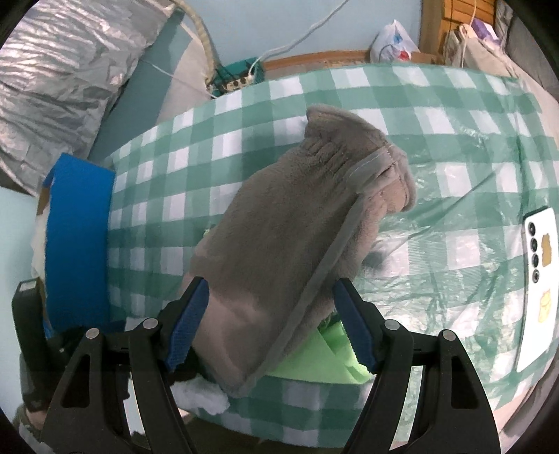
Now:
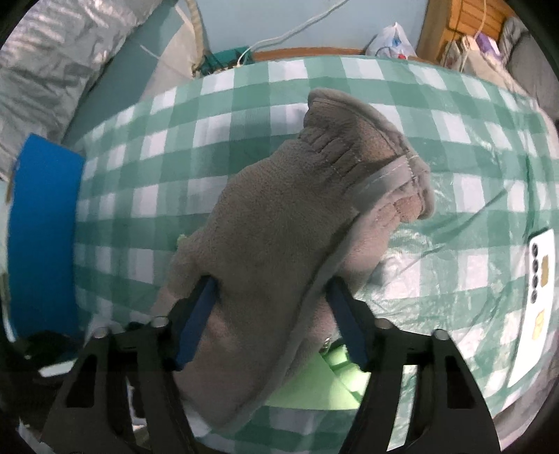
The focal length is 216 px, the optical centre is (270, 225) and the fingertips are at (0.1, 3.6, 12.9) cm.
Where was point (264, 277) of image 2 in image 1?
[270, 261]
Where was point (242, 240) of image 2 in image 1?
[252, 228]
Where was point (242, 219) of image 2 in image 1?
[253, 211]
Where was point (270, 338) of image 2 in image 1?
[274, 315]
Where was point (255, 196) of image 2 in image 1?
[264, 192]
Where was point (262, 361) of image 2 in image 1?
[265, 338]
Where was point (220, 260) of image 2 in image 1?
[234, 247]
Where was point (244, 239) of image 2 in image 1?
[254, 228]
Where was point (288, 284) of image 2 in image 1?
[290, 267]
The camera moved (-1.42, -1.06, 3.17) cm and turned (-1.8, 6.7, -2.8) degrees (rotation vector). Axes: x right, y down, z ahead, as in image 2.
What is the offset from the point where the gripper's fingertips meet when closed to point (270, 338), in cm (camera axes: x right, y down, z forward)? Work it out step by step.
In image 1: (274, 315)
Lens distortion: too large to triangulate
Depth by eye ≈ 11.1 cm
Right of the camera ≈ 0.0 cm
Down from the camera ≈ 6.4 cm
Offset = (right, down, depth) - fingertips = (0.0, 6.4, 11.1) - (0.1, 3.6, 12.9) = (-0.1, 2.8, -1.8) cm
Between the fingers? no
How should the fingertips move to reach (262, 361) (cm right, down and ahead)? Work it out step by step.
In image 1: (265, 338)
Lens distortion: too large to triangulate
Depth by eye ≈ 10.9 cm
Right of the camera ≈ -0.5 cm
Down from the camera ≈ 8.0 cm
Offset = (right, down, depth) - fingertips = (-0.5, 8.0, 10.9) - (0.1, 3.6, 12.9) = (-0.6, 4.4, -2.0) cm
Between the fingers? no
